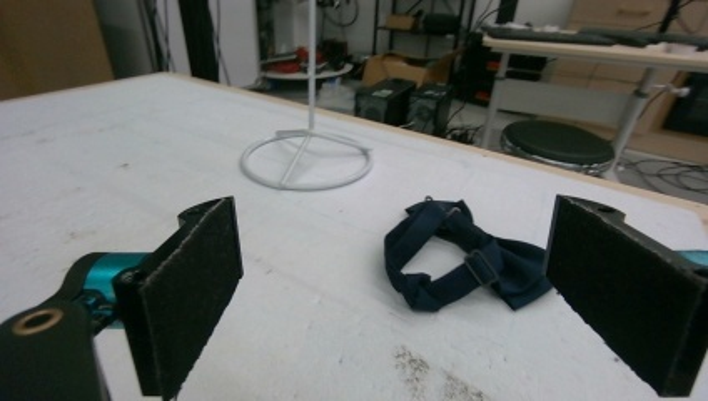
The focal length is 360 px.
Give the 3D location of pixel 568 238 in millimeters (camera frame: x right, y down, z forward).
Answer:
(54, 10, 91)

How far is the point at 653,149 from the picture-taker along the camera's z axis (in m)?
2.130

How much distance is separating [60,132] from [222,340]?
0.387 m

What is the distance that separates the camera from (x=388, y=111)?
167.9cm

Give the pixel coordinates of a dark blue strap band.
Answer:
(461,264)

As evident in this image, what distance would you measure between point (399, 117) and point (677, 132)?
1632mm

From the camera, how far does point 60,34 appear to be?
5.251ft

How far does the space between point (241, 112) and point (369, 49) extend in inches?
123.79

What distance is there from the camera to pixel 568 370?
18.8cm

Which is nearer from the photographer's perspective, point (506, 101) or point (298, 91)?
point (506, 101)

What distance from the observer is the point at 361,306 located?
0.722 feet

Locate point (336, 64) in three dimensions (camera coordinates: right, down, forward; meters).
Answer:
(-0.151, -1.197, 3.201)

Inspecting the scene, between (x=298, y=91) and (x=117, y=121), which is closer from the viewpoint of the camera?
(x=117, y=121)

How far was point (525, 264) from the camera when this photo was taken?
23.5 cm

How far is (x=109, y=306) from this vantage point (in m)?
0.067

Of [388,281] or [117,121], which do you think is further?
[117,121]

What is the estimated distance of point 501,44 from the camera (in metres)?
1.290

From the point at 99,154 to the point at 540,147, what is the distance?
1.044 metres
